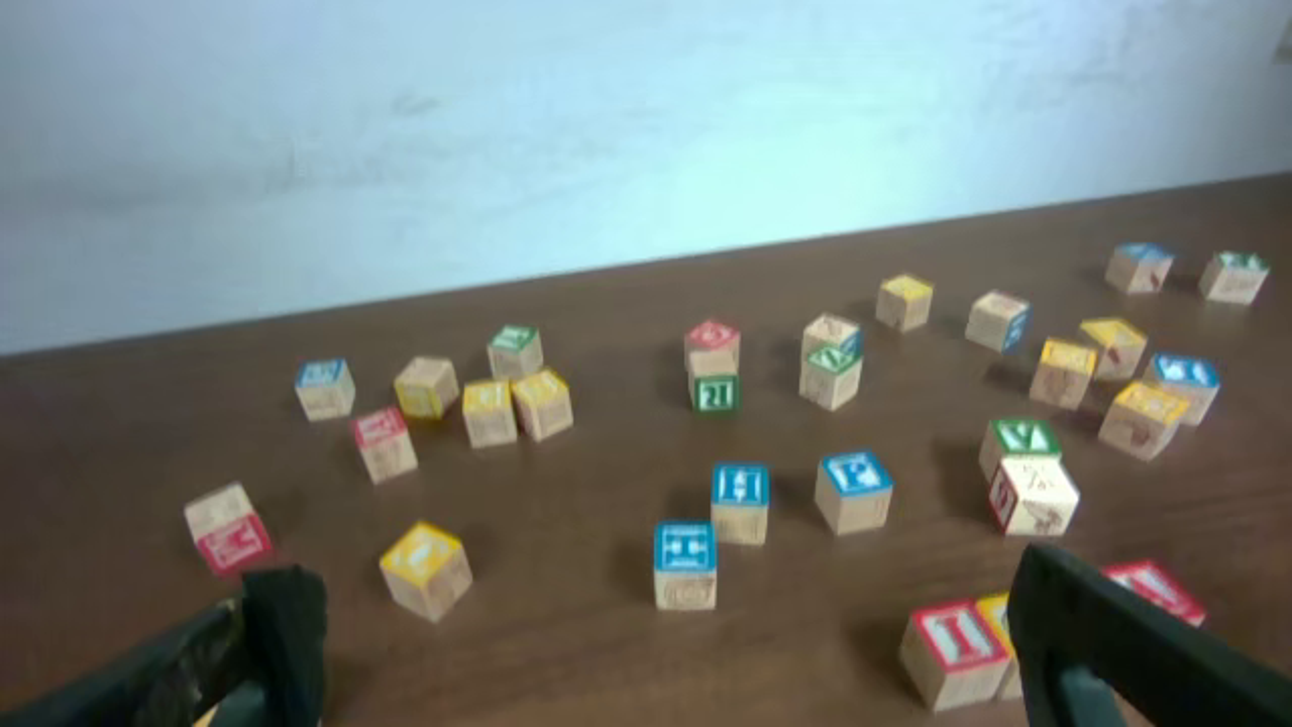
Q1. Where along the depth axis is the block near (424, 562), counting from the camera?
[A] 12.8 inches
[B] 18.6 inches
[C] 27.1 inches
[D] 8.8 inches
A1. A

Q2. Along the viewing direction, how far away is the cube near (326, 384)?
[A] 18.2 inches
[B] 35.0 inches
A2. A

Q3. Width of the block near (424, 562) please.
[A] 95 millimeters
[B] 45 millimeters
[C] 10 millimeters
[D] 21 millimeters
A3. B

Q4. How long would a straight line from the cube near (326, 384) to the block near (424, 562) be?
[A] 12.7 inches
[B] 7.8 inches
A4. B

